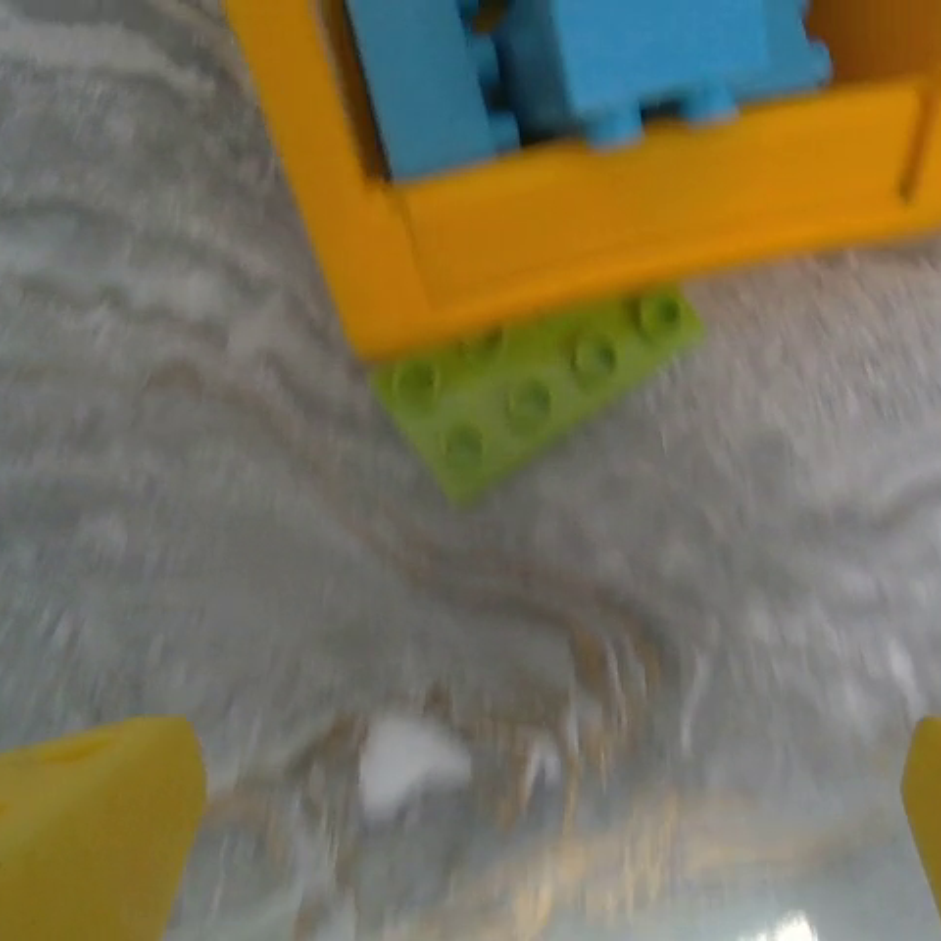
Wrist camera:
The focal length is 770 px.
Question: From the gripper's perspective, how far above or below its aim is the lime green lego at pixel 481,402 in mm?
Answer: 18 mm up

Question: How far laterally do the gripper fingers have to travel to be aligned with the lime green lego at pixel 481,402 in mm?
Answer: 14 mm to the left

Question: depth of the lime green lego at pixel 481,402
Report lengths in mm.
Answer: approximately 152 mm

